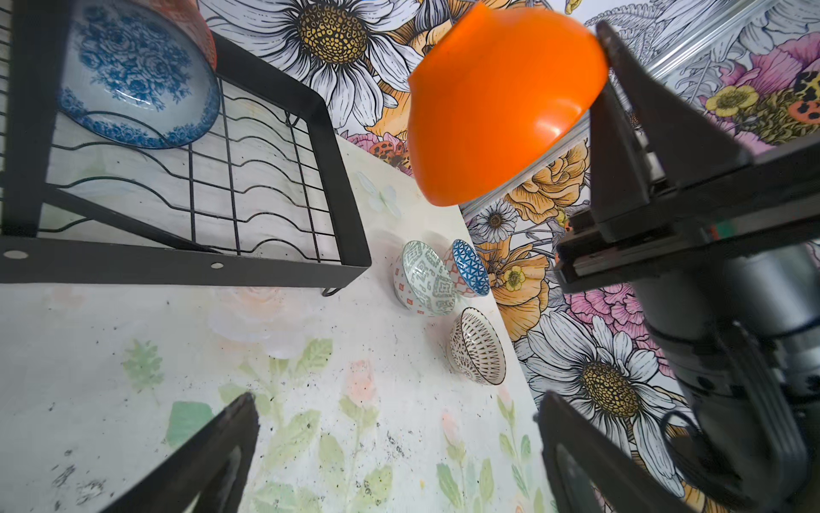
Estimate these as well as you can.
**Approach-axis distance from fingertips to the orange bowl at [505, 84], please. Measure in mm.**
74

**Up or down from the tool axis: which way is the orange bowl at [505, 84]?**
up

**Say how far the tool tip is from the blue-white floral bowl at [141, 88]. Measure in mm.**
365

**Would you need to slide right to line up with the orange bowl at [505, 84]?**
yes

